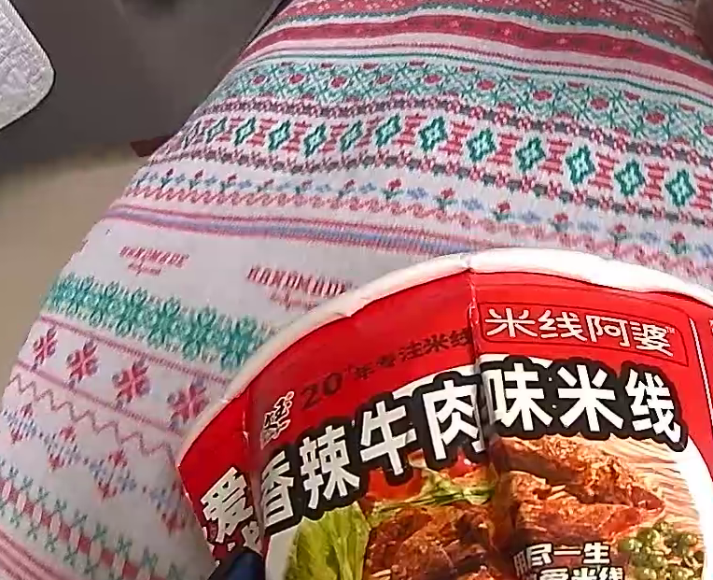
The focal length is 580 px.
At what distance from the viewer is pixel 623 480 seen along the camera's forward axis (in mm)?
83

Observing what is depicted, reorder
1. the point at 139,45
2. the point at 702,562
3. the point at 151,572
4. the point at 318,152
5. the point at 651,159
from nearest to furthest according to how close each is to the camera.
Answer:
the point at 702,562 < the point at 151,572 < the point at 651,159 < the point at 318,152 < the point at 139,45

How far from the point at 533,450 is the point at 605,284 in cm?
4.3

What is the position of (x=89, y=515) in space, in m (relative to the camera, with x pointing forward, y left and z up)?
(0.168, 0.094, -0.068)

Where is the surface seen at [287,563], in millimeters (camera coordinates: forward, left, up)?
(100, 15, -50)

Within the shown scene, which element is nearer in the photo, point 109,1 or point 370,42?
point 370,42

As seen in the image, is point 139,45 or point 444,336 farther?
point 139,45

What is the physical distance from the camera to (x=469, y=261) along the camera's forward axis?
0.117 metres

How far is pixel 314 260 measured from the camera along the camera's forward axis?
193 mm

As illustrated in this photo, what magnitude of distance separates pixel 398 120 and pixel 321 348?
0.124 metres

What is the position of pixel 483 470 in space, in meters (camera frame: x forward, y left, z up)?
(0.089, -0.020, -0.029)

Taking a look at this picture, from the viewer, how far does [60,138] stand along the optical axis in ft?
2.214

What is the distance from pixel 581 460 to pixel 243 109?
22.2 centimetres

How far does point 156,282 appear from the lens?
0.211 meters

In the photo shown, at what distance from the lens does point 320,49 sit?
26.0 cm

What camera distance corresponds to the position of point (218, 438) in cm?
13.9

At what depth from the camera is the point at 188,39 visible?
1.922ft

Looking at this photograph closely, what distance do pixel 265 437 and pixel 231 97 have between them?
195mm

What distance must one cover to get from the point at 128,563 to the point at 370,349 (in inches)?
4.44

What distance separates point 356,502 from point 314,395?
2.5cm

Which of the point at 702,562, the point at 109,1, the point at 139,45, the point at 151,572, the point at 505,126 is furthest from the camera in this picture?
the point at 139,45

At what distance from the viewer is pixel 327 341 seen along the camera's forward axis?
121 millimetres

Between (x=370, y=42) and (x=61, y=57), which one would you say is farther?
(x=61, y=57)
